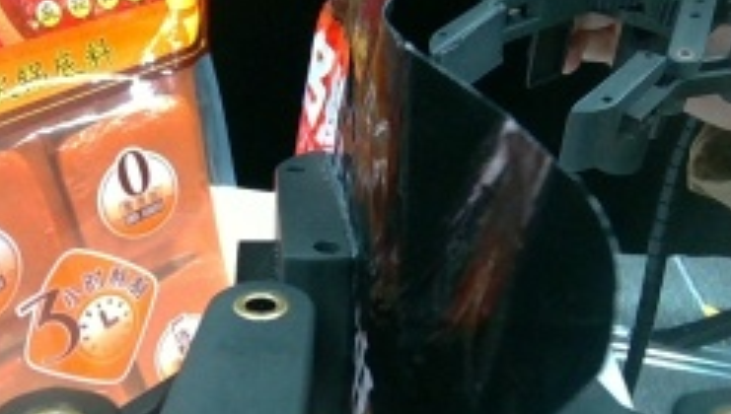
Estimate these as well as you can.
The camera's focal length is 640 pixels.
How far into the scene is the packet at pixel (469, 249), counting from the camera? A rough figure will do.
The packet at pixel (469, 249) sits about 7 centimetres away.

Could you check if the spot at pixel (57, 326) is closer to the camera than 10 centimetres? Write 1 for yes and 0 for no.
0

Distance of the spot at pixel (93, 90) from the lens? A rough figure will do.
That's 23 centimetres.

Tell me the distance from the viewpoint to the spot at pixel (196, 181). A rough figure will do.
Depth: 27 centimetres.

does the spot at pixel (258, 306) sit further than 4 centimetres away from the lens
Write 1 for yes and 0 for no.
1

